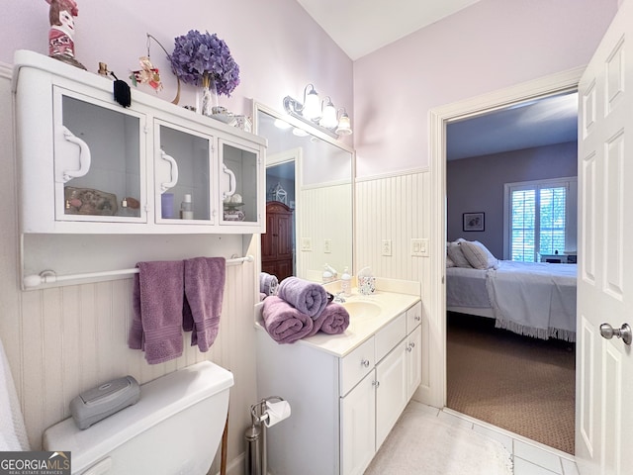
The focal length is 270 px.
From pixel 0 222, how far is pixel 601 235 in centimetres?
200

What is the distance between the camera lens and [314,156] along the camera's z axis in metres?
1.81

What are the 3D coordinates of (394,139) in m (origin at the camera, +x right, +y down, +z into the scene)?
(0.58, -0.73, 1.97)

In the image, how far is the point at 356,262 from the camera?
219 cm

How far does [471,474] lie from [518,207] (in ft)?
16.2

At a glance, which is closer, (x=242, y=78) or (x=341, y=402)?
(x=341, y=402)

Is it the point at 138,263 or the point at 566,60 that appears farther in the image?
the point at 566,60

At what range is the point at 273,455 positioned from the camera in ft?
4.29

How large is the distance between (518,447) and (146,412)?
6.30 ft

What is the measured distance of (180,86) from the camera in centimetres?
109

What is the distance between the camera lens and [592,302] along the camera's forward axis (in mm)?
1140

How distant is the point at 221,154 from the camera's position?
1003mm

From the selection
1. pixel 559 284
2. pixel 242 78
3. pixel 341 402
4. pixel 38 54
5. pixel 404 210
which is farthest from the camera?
pixel 559 284

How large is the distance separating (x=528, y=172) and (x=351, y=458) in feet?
18.3

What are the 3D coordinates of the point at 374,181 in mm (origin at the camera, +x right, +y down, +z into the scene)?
(450, -435, 2066)

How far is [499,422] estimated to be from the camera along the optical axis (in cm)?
170

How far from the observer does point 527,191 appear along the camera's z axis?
4801 mm

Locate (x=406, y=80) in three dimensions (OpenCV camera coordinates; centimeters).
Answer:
(65, -113, 191)

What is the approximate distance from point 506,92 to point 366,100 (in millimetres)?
940

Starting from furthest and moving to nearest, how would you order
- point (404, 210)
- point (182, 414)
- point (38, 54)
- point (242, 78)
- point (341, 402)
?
point (404, 210), point (242, 78), point (341, 402), point (182, 414), point (38, 54)

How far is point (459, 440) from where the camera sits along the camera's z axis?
1.55m

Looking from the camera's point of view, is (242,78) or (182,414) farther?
(242,78)

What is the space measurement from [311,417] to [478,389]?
1.61 m
